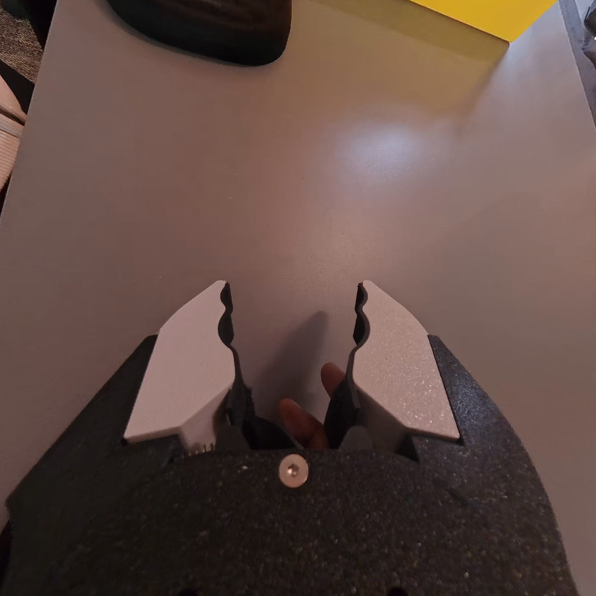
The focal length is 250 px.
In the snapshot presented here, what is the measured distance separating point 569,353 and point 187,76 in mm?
378

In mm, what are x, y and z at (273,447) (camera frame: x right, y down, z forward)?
(-13, 78, 130)

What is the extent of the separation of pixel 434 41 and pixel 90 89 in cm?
32.2

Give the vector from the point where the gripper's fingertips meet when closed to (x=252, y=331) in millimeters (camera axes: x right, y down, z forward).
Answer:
(-25, 28, 1)

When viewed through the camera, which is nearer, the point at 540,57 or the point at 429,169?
the point at 429,169

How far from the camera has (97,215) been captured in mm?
133

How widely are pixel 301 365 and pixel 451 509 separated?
0.355 ft

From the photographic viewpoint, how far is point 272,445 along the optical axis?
13.1cm

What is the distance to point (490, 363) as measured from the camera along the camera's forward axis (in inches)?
7.67

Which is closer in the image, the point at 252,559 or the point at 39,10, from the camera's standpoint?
the point at 252,559

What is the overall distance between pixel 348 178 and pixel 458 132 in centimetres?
14.6

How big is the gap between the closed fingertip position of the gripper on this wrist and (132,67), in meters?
0.17

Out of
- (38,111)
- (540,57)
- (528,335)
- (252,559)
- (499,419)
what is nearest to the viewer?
(252,559)

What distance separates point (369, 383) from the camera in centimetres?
7.3

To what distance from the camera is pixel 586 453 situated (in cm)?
20.5

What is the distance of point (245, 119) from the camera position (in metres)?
0.17

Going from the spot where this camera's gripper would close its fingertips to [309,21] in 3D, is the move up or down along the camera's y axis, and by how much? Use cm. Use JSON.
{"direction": "up", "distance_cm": 22.5}

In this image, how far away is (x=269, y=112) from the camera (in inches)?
7.10

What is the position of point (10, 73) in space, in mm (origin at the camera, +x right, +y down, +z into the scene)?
(-189, -148, 164)

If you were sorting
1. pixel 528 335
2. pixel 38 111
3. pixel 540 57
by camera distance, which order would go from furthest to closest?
pixel 540 57 > pixel 528 335 > pixel 38 111

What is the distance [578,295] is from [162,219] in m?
0.37

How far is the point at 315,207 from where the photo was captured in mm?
176

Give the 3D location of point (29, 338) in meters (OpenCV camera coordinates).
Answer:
(-0.123, 0.019, 0.114)

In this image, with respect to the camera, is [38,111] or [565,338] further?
[565,338]

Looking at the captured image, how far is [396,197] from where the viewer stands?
0.20 metres

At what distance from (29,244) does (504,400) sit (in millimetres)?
315

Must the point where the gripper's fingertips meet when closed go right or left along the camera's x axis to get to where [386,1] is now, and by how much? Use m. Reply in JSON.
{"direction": "right", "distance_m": 0.089}
